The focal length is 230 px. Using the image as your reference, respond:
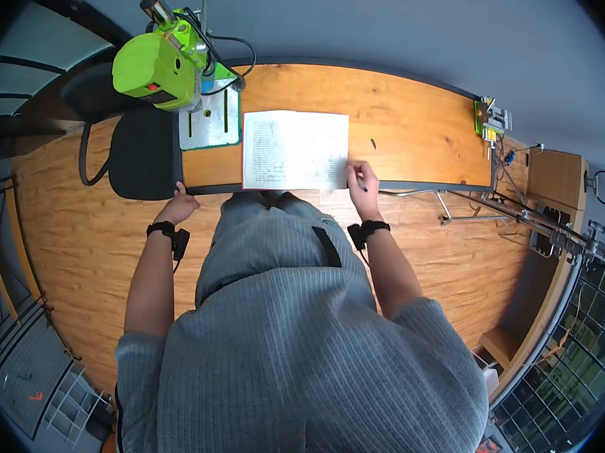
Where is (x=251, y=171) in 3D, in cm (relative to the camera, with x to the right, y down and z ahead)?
(-13.9, -15.0, 61.0)

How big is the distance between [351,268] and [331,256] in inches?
1.63

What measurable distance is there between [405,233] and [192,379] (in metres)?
1.76

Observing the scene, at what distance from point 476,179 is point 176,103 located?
100.7 cm

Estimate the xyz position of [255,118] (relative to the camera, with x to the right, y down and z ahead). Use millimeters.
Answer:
(-126, -288, 562)

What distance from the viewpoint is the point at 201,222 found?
143.3 cm

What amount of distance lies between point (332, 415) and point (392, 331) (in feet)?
0.42

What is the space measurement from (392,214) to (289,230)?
1.37 meters

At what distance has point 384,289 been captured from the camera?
18.52 inches

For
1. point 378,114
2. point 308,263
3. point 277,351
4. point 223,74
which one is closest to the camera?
point 277,351

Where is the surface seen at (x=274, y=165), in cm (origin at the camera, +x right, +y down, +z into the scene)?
(-7.4, -16.0, 59.5)

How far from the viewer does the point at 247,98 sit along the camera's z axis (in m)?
0.56

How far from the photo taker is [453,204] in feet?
5.52

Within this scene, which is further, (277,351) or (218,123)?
(218,123)

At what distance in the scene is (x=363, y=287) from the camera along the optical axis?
38.3 centimetres

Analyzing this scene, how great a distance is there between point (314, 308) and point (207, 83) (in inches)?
23.50

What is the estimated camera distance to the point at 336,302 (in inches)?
11.10

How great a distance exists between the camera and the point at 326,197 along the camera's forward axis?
1.58m

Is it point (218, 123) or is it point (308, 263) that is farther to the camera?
point (218, 123)

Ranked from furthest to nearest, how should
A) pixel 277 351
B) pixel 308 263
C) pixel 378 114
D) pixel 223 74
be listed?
1. pixel 378 114
2. pixel 223 74
3. pixel 308 263
4. pixel 277 351

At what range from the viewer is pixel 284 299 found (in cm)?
27.4

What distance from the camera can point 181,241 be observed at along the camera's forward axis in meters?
0.48

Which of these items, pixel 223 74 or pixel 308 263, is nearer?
pixel 308 263
